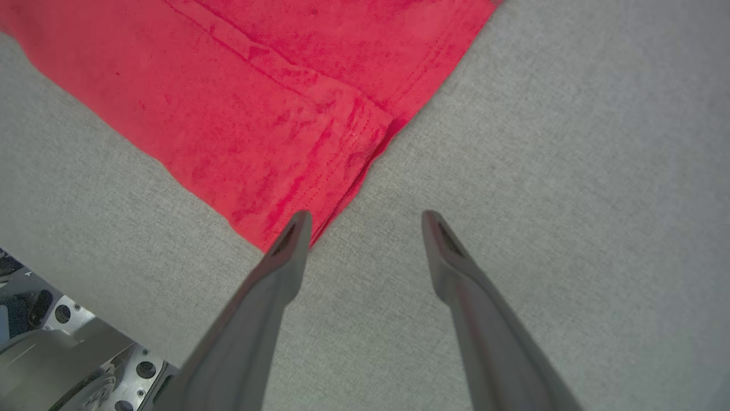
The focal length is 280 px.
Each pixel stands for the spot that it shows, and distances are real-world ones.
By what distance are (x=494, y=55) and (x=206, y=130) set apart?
0.173 m

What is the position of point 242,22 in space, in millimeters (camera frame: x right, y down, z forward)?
(-68, -101, 154)

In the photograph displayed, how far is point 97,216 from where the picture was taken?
0.552 feet

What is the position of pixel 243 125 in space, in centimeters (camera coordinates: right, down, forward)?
(-6.6, -4.3, 15.5)

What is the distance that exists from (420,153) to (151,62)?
6.35 inches

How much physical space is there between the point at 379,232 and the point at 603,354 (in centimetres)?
17.6

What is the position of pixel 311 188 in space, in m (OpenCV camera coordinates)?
(-0.029, -0.008, 0.159)

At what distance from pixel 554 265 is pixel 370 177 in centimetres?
12.8

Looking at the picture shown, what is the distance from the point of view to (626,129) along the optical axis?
17.2 cm

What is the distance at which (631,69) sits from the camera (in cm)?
17.2

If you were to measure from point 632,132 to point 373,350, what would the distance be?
8.56 inches

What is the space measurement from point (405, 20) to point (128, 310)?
256mm

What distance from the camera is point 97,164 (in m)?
0.163

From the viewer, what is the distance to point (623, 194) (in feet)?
0.570

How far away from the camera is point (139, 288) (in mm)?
176

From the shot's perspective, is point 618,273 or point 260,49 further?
point 618,273

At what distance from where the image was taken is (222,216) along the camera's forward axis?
164 millimetres

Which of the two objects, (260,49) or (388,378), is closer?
(260,49)

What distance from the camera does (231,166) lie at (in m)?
0.156

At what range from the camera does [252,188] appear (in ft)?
0.518
